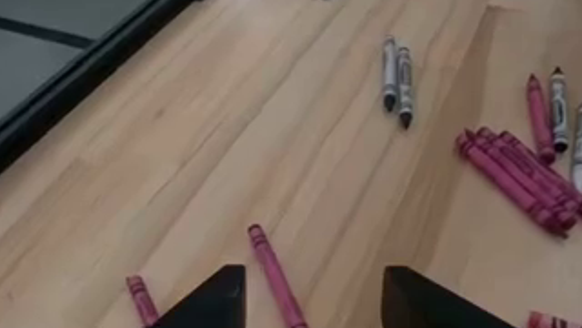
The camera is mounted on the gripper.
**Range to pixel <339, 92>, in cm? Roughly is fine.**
roughly 43 centimeters

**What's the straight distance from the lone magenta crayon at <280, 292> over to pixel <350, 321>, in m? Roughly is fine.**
roughly 0.04 meters

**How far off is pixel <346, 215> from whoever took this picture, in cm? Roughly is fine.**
roughly 34 centimeters

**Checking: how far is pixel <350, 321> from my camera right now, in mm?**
roughly 290 millimeters

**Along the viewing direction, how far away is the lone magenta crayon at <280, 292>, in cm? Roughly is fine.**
roughly 30 centimeters

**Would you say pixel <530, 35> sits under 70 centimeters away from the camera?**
yes

